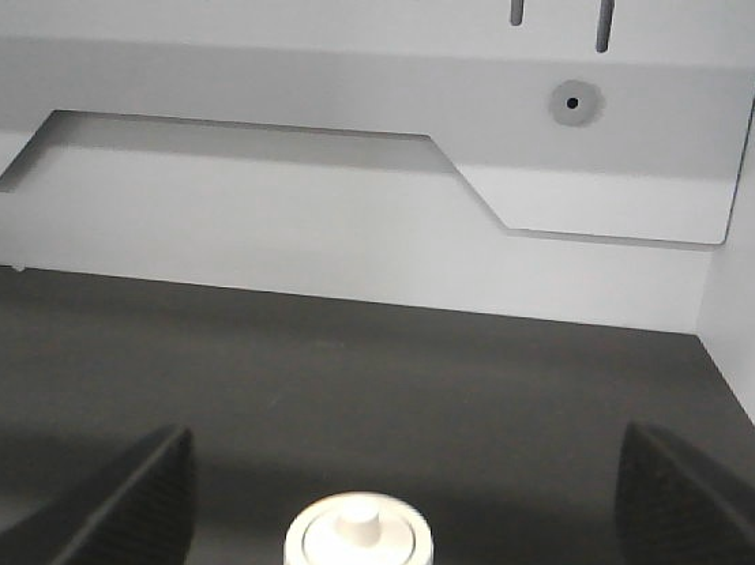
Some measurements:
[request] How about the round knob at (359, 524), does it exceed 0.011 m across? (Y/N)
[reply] Y.
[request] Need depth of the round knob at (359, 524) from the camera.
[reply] Looks like 0.360 m.
